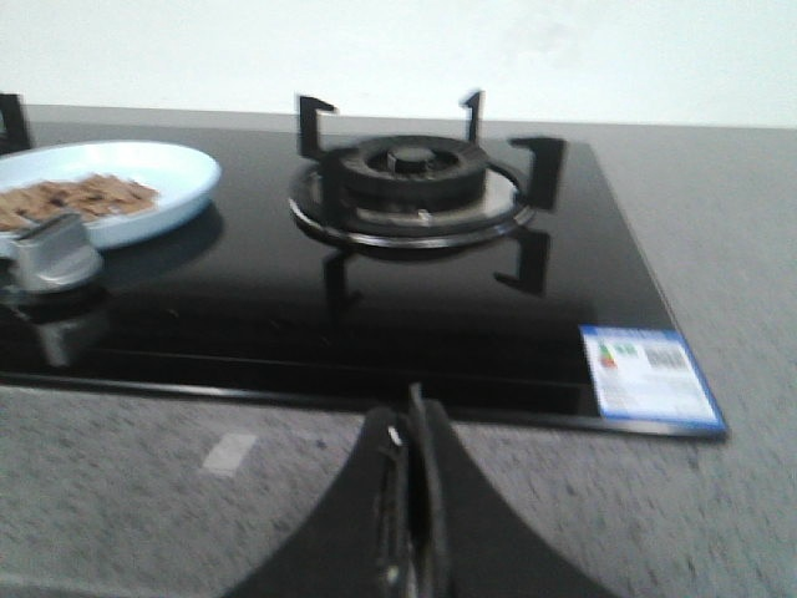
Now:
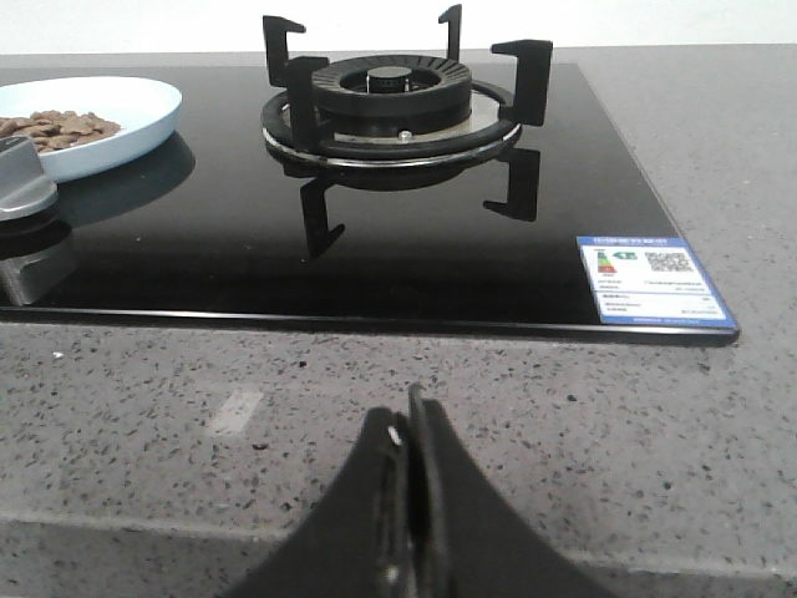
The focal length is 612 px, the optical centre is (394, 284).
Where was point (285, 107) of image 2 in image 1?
[313, 181]
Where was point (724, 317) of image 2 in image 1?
[714, 416]
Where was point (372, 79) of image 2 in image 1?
[396, 161]
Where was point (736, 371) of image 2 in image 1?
[723, 470]
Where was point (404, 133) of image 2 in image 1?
[421, 211]
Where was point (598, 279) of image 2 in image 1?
[599, 372]
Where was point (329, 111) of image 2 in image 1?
[354, 190]
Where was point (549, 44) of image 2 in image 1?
[562, 142]
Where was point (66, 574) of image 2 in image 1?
out of view
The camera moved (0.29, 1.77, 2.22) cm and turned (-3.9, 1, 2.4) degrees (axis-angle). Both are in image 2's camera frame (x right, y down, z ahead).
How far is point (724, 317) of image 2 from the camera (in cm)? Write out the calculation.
Match in image 1: (714, 416)
Lens distortion: small
Corrected for the turn = (714, 416) rotated by (3.9, -1, -2.4) degrees = (701, 359)
Disparity in y = 359 - 317 = 42 px
Pixels from centre = 359 - 284 = 75 px
Depth = (focal length * move down - pixels from centre * move ahead) / disparity = (612 * 1.77 - 75 * 2.22) / 42 = (1083.24 - 166.5) / 42 = 916.74 / 42 = 21.8 cm
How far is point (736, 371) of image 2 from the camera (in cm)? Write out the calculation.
Match in image 1: (723, 470)
Lens distortion: small
Corrected for the turn = (723, 470) rotated by (3.9, -1, -2.4) degrees = (710, 411)
Disparity in y = 411 - 371 = 40 px
Pixels from centre = 411 - 284 = 127 px
Depth = (focal length * move down - pixels from centre * move ahead) / disparity = (612 * 1.77 - 127 * 2.22) / 40 = (1083.24 - 281.94) / 40 = 801.3 / 40 = 20.0 cm
